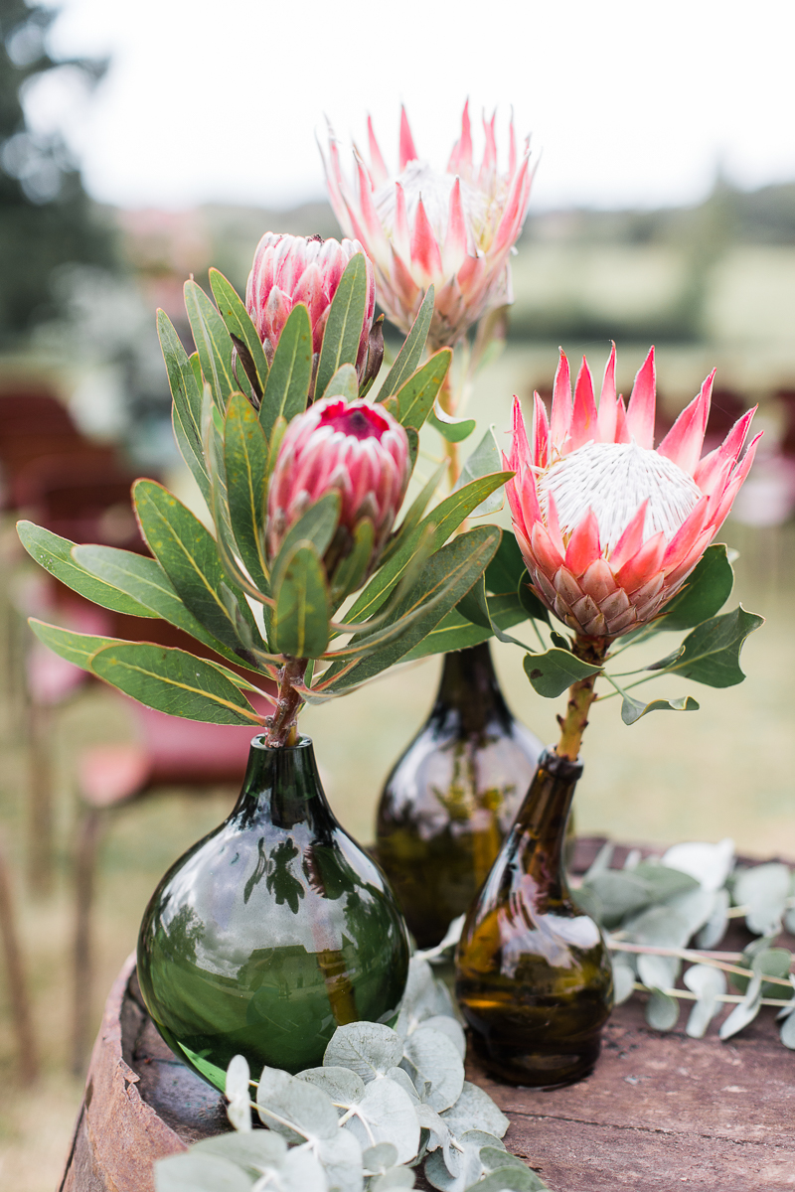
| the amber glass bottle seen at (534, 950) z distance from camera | 28 inches |
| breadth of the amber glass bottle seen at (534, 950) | 3 inches |
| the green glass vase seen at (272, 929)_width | 5 inches |
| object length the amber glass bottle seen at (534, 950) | 7 inches |
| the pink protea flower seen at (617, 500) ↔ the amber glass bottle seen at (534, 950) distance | 9 inches |
